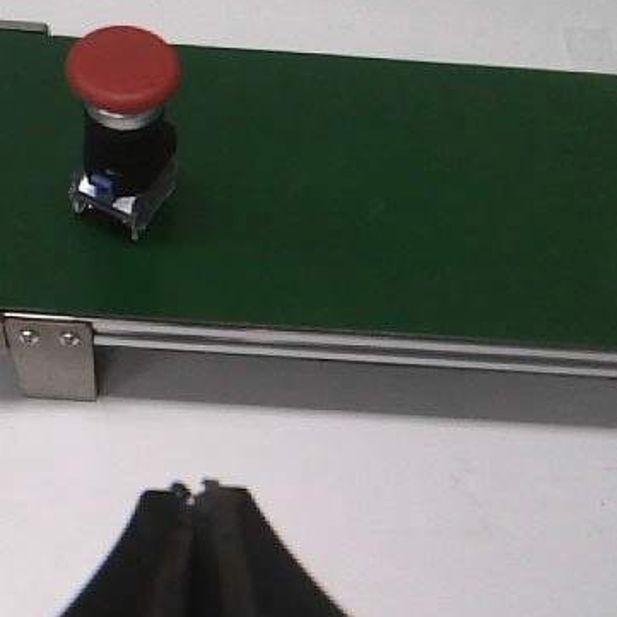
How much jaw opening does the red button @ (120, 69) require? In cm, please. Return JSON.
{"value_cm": 3.9}

